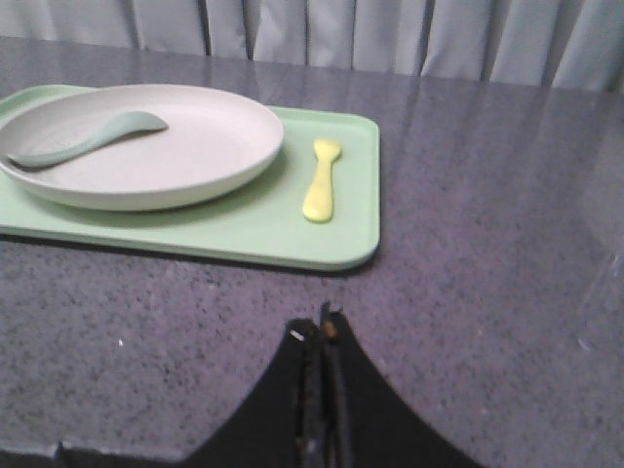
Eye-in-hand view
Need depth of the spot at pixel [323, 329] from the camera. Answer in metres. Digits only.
0.105
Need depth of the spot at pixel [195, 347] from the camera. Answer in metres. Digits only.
0.246
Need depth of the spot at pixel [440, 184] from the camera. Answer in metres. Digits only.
0.417
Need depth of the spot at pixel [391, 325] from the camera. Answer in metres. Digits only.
0.268
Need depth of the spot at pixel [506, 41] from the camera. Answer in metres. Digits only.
0.698
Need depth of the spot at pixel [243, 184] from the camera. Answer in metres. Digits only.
0.360
